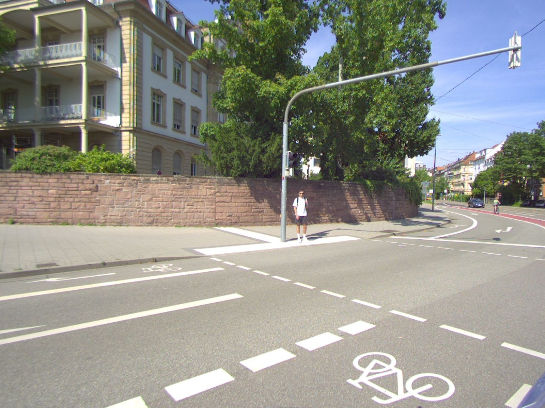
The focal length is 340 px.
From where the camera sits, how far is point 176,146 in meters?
32.3

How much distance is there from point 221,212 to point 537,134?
63.3 meters

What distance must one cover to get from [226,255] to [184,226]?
22.2 ft

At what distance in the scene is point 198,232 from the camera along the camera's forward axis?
13903mm

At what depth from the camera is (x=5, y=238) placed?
1085 cm

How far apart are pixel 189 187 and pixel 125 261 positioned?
311 inches

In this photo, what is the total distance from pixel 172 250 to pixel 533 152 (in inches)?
2678

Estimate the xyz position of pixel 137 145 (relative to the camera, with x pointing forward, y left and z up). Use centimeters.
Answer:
(2743, 1073, 451)

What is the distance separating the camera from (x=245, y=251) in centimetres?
1014

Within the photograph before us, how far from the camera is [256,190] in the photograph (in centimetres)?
1676

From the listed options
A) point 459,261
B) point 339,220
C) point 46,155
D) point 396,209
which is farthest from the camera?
point 396,209

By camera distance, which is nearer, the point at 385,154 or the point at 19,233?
the point at 19,233

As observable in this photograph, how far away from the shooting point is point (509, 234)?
595 inches

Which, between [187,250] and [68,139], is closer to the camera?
[187,250]

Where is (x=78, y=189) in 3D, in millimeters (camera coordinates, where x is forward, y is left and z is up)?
(14926, 8321, 611)

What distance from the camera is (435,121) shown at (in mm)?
32734

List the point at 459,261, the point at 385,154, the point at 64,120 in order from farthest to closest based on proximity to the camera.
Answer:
the point at 385,154
the point at 64,120
the point at 459,261

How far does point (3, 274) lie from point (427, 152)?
3518 cm

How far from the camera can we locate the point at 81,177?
1488cm

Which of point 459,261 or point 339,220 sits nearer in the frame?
point 459,261

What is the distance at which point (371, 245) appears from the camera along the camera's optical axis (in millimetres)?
11533

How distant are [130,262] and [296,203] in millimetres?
6061

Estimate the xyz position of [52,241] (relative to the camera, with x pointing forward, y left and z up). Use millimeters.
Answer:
(10490, 6594, -1080)
